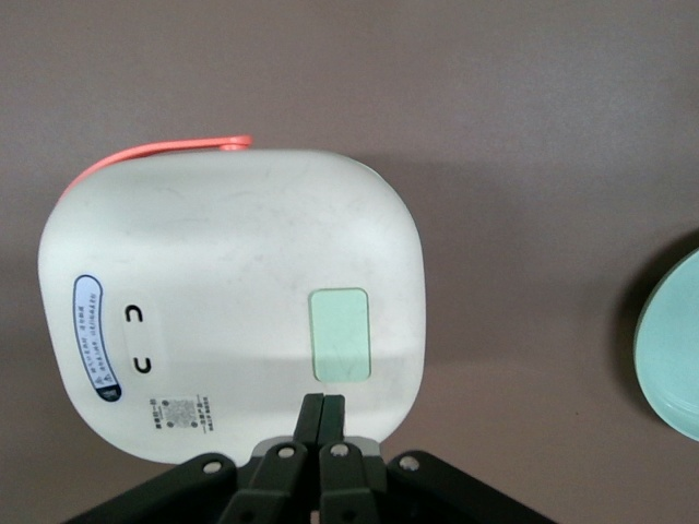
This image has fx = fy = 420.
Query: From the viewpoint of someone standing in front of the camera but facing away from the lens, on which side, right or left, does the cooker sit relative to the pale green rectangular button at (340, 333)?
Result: left
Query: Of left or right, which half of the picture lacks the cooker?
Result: right
